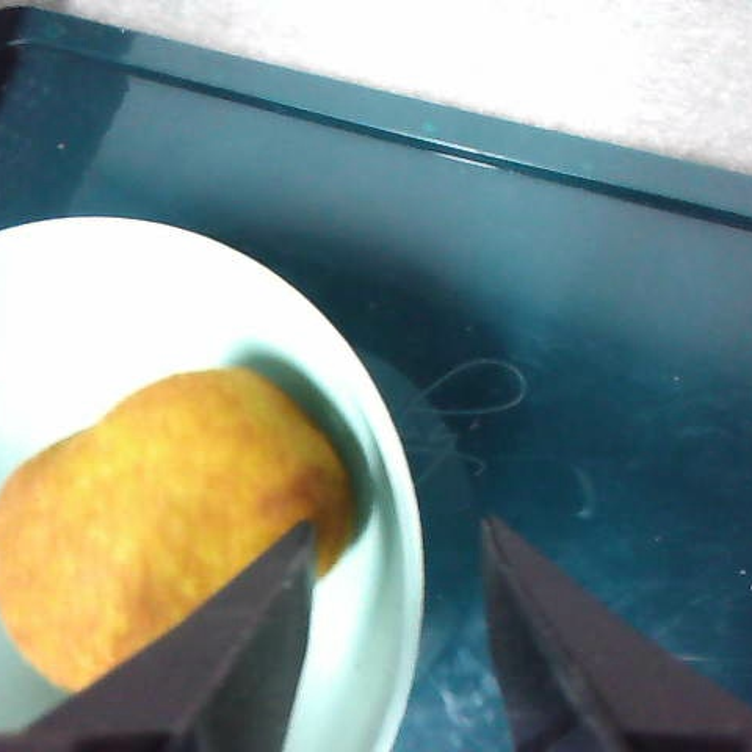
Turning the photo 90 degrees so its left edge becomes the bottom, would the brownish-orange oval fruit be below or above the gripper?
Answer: Below.
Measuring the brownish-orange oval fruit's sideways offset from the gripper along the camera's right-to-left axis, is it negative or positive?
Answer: Positive.
